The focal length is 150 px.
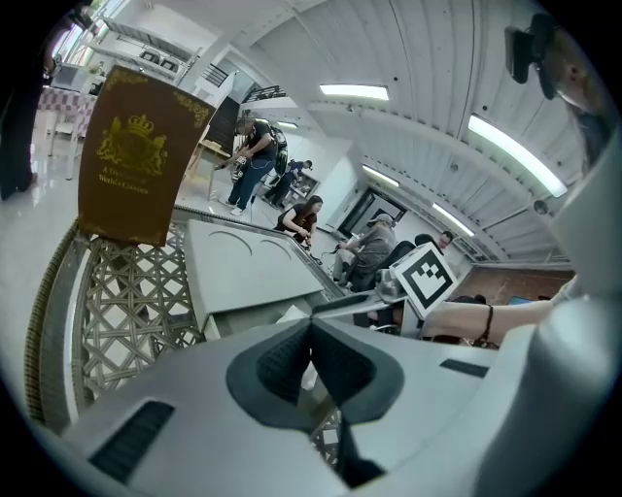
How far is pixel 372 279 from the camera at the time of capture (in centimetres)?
128.8

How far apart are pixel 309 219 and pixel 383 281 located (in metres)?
1.952

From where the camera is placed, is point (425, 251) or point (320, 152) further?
point (320, 152)

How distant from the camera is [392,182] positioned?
10.741 feet

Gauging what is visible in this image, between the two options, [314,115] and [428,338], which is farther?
[314,115]

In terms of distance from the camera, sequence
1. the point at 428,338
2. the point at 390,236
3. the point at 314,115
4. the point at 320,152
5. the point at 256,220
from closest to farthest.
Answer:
the point at 428,338 < the point at 390,236 < the point at 256,220 < the point at 314,115 < the point at 320,152

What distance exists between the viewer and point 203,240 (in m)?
0.199

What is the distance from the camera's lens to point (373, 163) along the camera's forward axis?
3710 millimetres

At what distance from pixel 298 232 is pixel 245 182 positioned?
1.076 metres

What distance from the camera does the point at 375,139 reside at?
2.774 m

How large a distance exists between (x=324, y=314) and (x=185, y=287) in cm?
20.4

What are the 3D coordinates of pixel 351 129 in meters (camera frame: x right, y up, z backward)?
(1.032, 2.892, -2.973)

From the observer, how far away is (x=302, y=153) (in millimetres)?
4119

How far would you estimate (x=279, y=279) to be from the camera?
9.98 inches

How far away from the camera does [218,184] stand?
8.369ft

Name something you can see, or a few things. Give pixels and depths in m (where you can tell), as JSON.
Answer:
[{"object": "brown book-shaped case", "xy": [136, 155]}, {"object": "box", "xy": [244, 262], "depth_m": 0.228}]

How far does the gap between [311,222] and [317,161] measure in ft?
9.113

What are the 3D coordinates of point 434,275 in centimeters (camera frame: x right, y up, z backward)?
(14.2, -3.3, -13.4)
